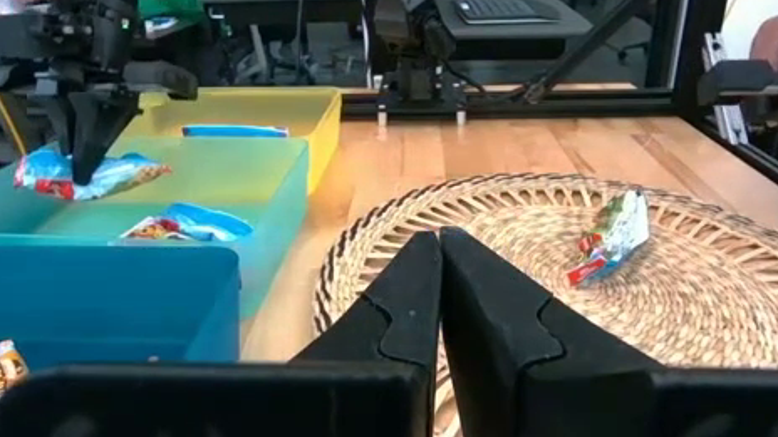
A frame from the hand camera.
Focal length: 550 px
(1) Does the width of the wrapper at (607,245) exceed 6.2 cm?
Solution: No
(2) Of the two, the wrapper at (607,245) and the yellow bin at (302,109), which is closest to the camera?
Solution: The wrapper
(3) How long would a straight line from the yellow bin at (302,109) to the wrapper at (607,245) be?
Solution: 16.7 in
